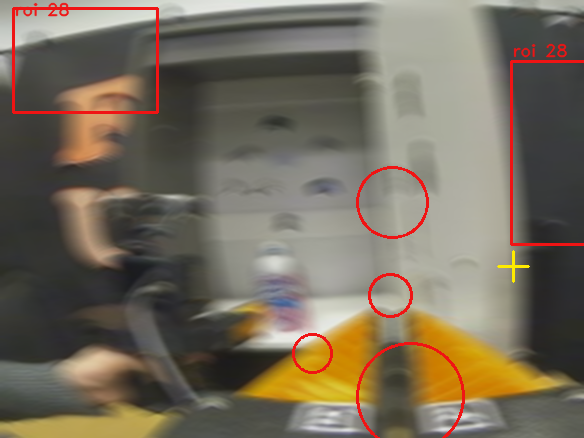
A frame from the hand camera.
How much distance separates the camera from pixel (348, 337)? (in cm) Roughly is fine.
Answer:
13 cm
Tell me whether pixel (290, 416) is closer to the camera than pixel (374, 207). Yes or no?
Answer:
yes
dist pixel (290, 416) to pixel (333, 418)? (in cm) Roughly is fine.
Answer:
1 cm
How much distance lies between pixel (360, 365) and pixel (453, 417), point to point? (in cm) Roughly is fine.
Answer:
4 cm
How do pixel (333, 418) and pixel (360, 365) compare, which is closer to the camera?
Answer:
pixel (333, 418)
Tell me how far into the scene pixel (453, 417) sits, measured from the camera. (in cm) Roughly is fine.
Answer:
7 cm
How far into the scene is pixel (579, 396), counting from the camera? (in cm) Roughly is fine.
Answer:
6 cm
